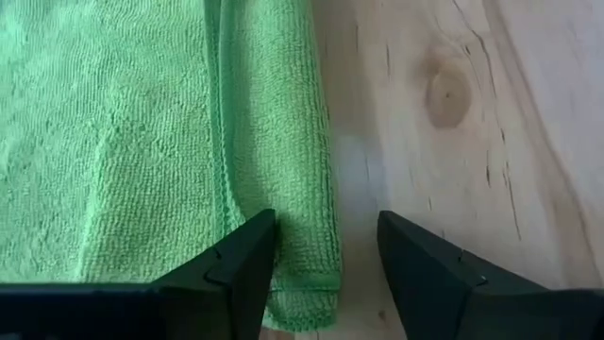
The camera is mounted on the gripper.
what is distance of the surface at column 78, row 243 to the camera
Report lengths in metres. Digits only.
0.126
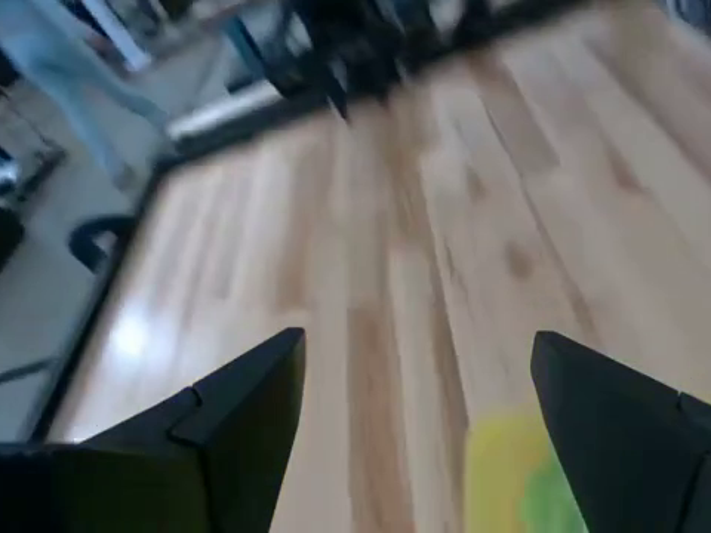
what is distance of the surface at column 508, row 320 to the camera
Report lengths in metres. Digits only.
0.335
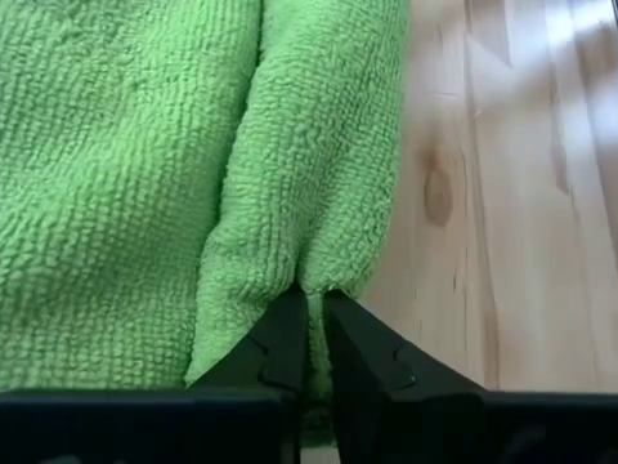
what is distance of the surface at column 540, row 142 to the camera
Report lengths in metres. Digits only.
0.191
